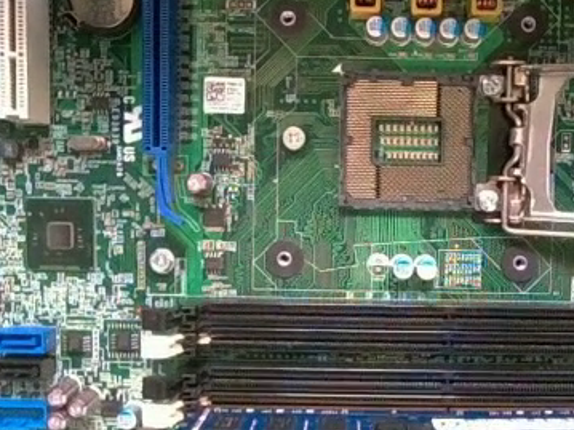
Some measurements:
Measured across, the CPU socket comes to 4.0 centimeters.
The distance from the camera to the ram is 18.6 centimeters.
